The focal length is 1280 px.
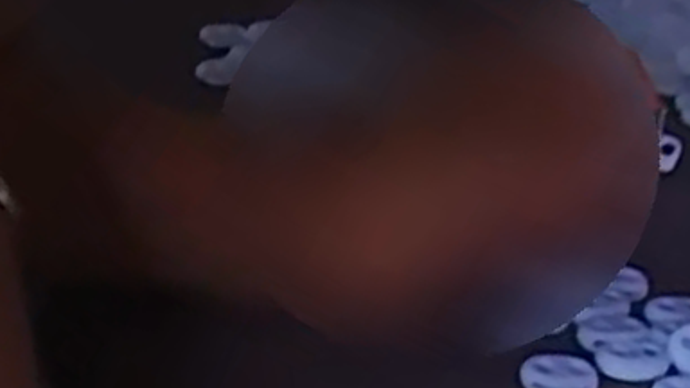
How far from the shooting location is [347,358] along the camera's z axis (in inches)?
14.47

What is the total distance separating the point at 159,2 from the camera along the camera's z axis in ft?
2.895

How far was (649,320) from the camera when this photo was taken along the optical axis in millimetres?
409

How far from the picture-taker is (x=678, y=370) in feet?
1.271

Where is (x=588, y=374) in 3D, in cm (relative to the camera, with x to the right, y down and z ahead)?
(7.2, 5.4, 38.5)

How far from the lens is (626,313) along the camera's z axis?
41.1cm

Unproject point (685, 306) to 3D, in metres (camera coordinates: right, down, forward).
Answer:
(0.109, 0.036, 0.415)

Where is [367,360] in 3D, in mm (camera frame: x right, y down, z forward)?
(6, 48, 369)

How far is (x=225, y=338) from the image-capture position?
37.4cm

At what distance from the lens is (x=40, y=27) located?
99.0 cm

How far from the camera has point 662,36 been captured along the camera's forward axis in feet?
2.104

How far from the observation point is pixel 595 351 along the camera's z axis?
1.293 feet
